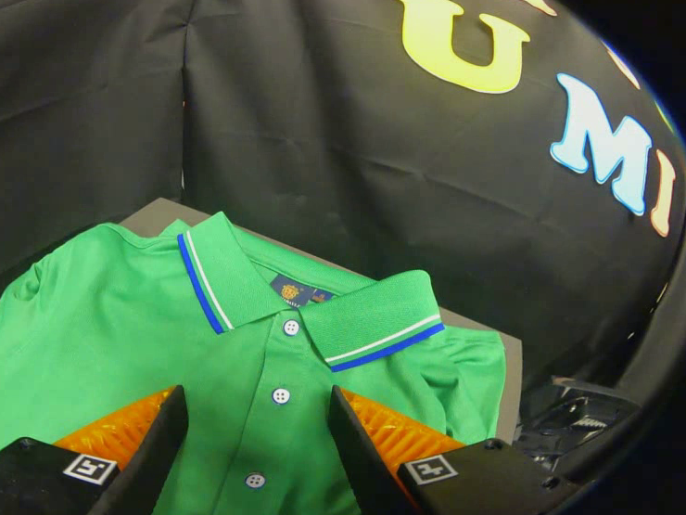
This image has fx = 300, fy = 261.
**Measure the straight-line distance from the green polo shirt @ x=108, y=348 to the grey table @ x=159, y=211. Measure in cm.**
18.6 cm

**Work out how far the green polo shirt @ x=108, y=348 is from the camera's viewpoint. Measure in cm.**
13.1 cm

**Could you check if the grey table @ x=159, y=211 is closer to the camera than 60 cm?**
Yes

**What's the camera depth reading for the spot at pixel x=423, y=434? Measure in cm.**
9.9 cm

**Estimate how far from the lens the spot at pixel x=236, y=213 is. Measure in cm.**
78.9 cm

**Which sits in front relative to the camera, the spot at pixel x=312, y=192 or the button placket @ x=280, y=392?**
The button placket @ x=280, y=392

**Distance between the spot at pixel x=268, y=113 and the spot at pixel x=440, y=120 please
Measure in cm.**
39.0 cm

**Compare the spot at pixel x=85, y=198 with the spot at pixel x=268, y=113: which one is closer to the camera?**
The spot at pixel x=85, y=198

